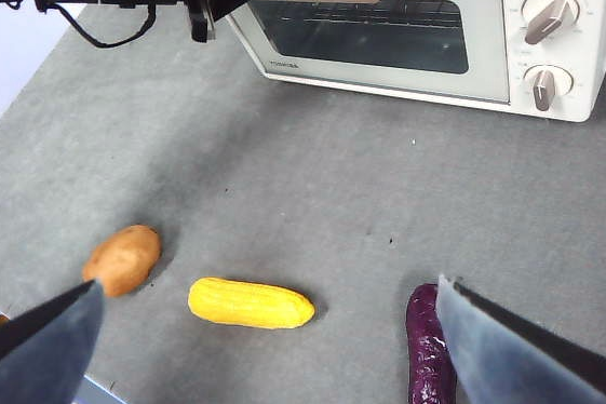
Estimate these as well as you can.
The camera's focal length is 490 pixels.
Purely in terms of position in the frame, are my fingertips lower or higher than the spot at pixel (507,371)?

Higher.

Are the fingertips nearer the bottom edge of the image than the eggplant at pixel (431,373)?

No.

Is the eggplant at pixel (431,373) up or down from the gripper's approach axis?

Down.

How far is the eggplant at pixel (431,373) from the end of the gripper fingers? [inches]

About 11.4 in.

